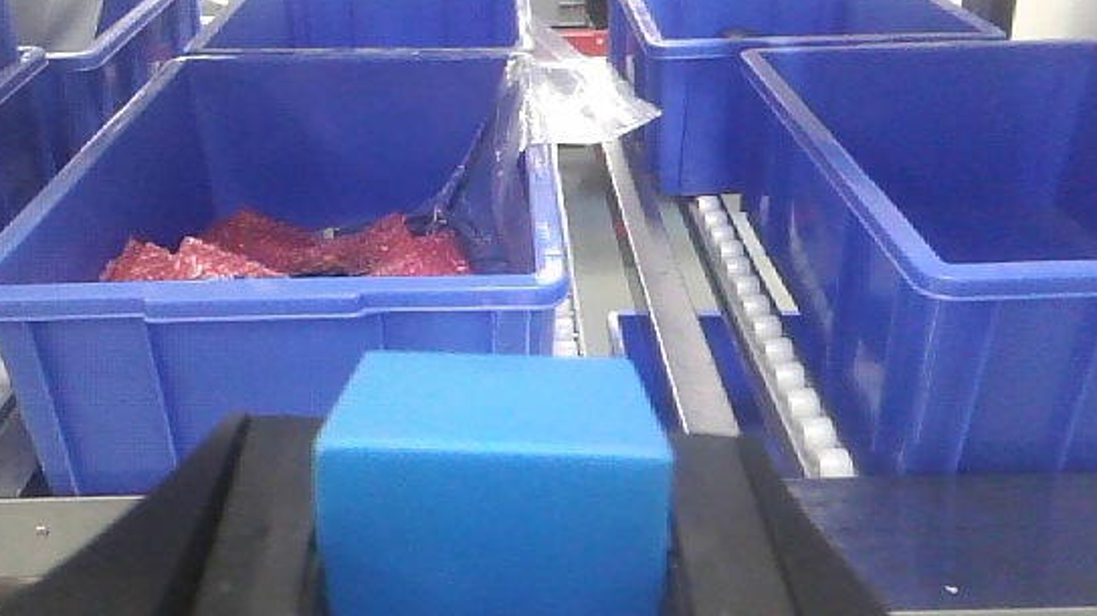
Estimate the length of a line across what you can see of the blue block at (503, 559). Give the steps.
True size ≈ 3.2 cm
Endpoints: (324, 559), (665, 559)
Apparent size = 665 - 324 = 341 px
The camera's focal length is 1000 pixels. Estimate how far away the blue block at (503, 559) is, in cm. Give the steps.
Distance from the camera = focal length * true size / apparent size = 1000 * 3.2 / 341 = 9.4 cm
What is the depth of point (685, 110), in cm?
98.5
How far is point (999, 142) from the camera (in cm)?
96.1
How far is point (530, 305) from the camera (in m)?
0.552
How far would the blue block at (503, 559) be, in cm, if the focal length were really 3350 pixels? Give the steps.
Distance from the camera = focal length * true size / apparent size = 3350 * 3.2 / 341 = 31.4 cm
